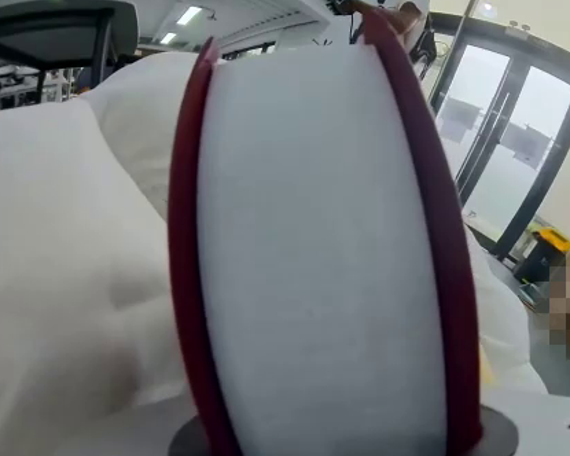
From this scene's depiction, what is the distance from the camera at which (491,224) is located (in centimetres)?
167.5

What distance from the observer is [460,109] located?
1.832 m

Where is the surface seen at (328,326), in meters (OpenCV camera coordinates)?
(0.018, 0.044, 0.085)

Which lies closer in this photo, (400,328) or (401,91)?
(400,328)

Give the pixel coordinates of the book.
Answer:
(316, 238)

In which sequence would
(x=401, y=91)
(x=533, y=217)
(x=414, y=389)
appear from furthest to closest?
(x=533, y=217) → (x=401, y=91) → (x=414, y=389)

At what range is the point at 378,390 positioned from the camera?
72 mm

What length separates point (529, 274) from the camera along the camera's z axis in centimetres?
112.7

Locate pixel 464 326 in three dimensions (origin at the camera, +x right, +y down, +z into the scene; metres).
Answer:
(0.086, 0.046, 0.068)

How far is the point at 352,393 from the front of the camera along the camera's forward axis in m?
0.075

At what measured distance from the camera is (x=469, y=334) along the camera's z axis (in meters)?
0.066

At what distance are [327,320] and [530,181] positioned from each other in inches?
114.20

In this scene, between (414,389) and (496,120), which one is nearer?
(414,389)

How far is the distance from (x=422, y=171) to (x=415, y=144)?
15 mm

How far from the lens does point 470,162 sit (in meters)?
1.811

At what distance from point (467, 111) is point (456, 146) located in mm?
461

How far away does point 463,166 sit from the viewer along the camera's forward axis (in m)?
1.878
